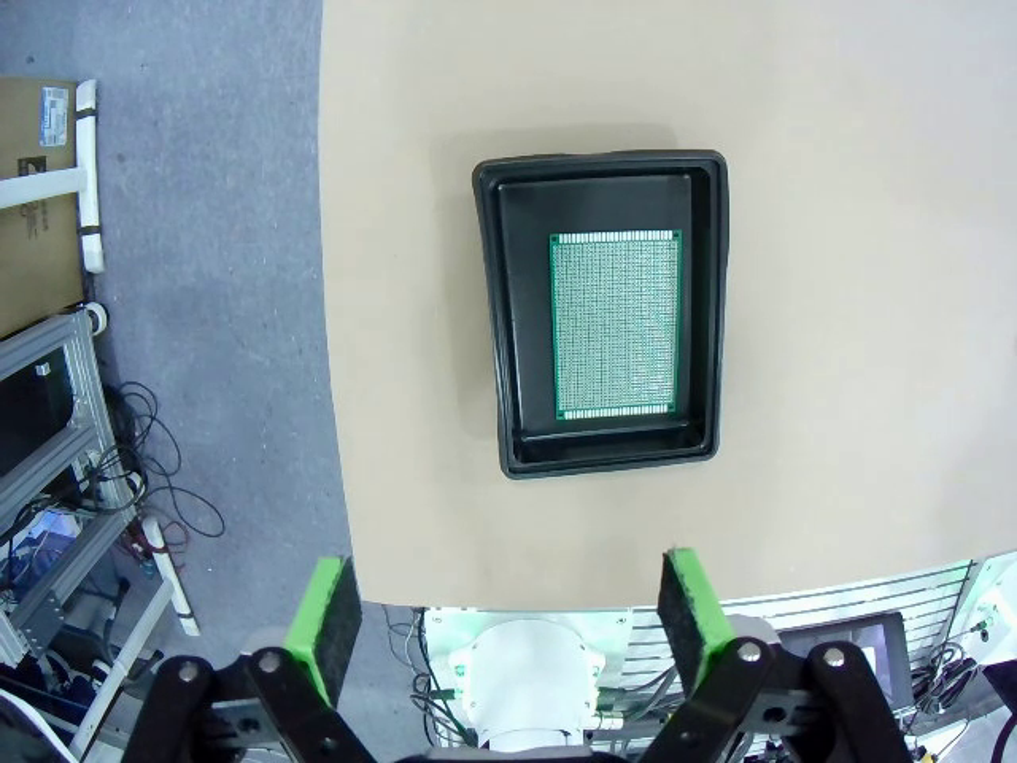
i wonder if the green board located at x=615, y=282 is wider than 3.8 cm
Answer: Yep.
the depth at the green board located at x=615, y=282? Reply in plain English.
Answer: That's 33.8 cm.
